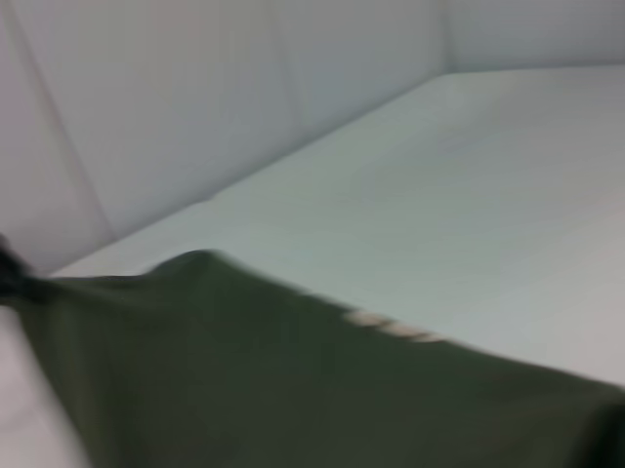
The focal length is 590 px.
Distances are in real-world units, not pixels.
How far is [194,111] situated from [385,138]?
12.11 inches

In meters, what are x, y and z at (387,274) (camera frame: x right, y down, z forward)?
(0.065, 0.037, 0.560)

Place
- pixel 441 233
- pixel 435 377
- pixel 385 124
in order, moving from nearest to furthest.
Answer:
pixel 435 377 < pixel 441 233 < pixel 385 124

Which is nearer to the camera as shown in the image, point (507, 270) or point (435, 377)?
point (435, 377)

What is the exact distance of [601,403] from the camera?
0.342m

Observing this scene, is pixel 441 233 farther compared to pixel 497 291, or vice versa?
pixel 441 233

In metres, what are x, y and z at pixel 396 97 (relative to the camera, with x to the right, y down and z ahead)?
(0.155, -0.274, 1.177)

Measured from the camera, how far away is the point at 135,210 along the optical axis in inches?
36.66

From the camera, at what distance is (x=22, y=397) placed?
56.7cm

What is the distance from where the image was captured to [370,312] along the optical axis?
0.507m

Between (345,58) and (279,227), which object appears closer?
(279,227)

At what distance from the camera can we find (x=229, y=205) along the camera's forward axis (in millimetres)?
896

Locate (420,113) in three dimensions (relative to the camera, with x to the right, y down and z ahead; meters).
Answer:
(0.175, -0.210, 1.020)

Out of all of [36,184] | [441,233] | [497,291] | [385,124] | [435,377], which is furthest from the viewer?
[385,124]

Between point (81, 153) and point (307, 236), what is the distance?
0.387 metres

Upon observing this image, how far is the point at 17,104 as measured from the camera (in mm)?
799

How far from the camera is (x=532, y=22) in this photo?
101.4cm

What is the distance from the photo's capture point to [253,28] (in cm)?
97.2

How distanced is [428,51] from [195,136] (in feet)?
1.713

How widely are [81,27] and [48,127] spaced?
144 millimetres

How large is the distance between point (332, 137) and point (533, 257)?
0.591 meters

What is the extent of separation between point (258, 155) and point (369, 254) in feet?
1.591

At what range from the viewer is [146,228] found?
0.918m
